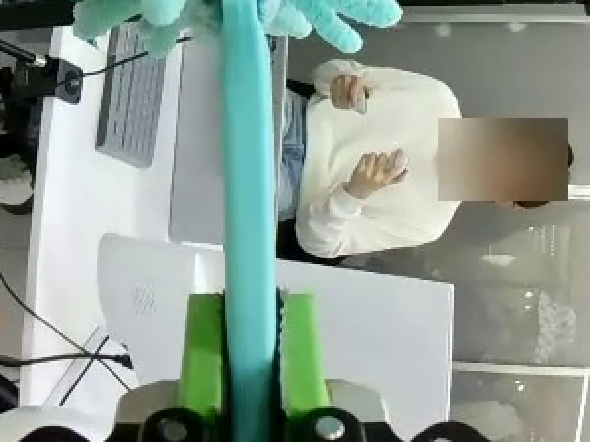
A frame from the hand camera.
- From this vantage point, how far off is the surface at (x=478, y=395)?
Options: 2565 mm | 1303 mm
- 2565 mm
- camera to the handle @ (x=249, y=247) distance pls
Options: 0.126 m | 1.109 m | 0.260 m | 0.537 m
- 0.126 m
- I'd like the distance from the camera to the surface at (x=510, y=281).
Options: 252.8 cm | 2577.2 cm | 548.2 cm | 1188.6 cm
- 252.8 cm
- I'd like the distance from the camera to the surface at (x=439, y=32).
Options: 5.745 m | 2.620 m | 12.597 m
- 2.620 m
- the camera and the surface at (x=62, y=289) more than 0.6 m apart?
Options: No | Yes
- Yes
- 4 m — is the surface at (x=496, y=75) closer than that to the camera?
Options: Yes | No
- Yes
